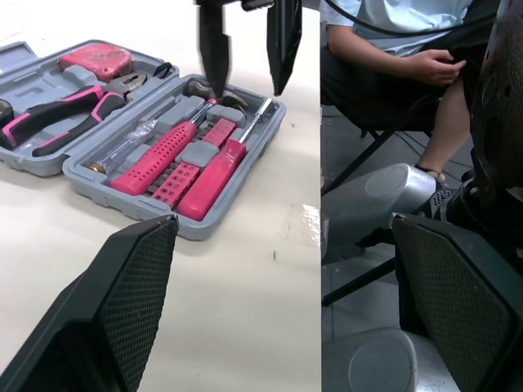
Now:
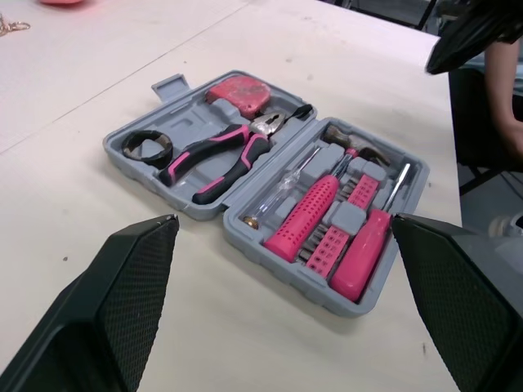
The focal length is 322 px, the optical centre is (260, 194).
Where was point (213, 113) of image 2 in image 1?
[67, 80]
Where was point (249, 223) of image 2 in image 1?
[94, 168]
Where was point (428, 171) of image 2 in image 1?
[285, 109]
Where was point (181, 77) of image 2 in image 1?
[24, 44]
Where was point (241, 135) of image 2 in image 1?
[93, 94]
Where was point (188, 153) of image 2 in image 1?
[28, 113]
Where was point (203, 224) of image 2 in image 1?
[50, 180]
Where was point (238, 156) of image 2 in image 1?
[89, 113]
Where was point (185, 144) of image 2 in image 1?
[28, 107]
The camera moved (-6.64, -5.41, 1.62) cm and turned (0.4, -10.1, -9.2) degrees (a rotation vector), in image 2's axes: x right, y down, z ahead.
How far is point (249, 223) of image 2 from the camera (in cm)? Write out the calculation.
In image 1: (94, 168)
Lens distortion: small
With the camera's turn undone = (94, 168) rotated by (-0.4, 10.1, 9.2) degrees = (166, 152)
Parallax in x = 166 − 249 = -83 px
Pixels from centre = 166 − 260 = -94 px
Depth = (focal length × move right − pixels from centre × move ahead) ÷ parallax = (322 × (-6.64) − (-94) × 1.62) ÷ (-83) = (-2138.08 − (-152.28)) ÷ (-83) = -1985.8 ÷ (-83) = 23.9 cm
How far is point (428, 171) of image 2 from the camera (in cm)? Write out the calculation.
In image 1: (285, 109)
Lens distortion: small
With the camera's turn undone = (285, 109) rotated by (-0.4, 10.1, 9.2) degrees = (357, 118)
Parallax in x = 357 − 428 = -71 px
Pixels from centre = 357 − 260 = 97 px
Depth = (focal length × move right − pixels from centre × move ahead) ÷ parallax = (322 × (-6.64) − 97 × 1.62) ÷ (-71) = (-2138.08 − 157.14) ÷ (-71) = -2295.22 ÷ (-71) = 32.3 cm
